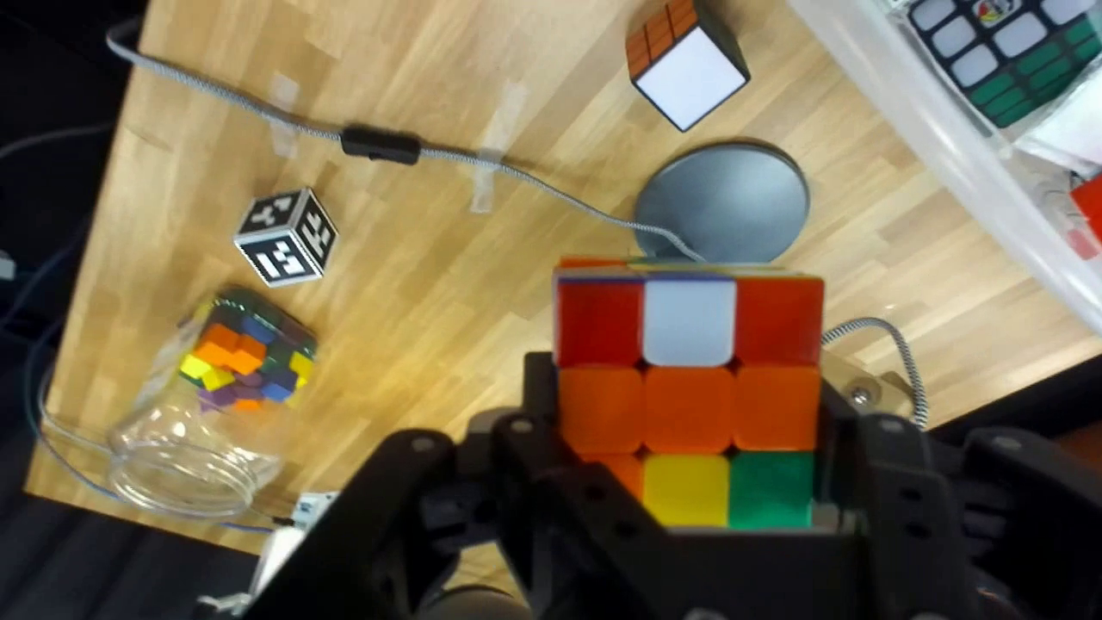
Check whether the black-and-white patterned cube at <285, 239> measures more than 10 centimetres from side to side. No.
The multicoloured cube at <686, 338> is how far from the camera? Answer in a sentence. In this image, the depth of the multicoloured cube at <686, 338> is roughly 13.6 centimetres.
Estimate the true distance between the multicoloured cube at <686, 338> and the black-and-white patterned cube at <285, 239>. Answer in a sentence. Taking depth into account, the multicoloured cube at <686, 338> and the black-and-white patterned cube at <285, 239> are 42.9 centimetres apart.
